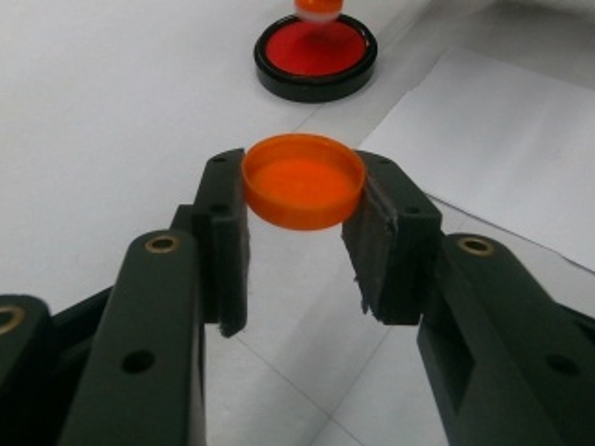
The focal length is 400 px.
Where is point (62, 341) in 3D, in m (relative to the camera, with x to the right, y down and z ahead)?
(-0.041, 0.020, 0.066)

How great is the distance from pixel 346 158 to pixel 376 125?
0.11 m

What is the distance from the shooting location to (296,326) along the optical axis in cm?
14.9

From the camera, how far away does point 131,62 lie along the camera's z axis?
24.3cm

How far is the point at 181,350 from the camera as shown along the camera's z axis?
5.4cm

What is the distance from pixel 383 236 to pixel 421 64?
179mm

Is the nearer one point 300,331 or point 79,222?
point 300,331

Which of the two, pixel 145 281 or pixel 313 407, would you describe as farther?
pixel 313 407

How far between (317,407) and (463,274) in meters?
0.08

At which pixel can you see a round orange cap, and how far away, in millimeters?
(304, 181), 106 millimeters

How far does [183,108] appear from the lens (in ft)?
0.71

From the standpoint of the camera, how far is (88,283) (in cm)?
15.9

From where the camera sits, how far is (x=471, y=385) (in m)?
0.07

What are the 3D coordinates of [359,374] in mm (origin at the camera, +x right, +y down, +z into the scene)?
(21, 52, 140)

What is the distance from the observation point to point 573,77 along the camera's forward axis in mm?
223

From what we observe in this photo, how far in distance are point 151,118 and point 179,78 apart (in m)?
0.04

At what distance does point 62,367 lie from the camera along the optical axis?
2.43 inches

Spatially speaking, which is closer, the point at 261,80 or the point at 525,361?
the point at 525,361
